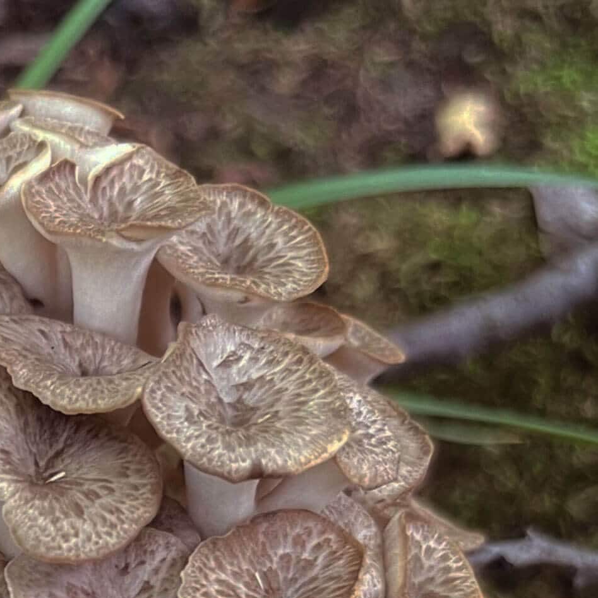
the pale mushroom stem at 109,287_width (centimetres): 1.6
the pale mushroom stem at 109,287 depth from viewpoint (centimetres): 28.2
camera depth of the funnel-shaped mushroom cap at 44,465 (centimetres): 26.6
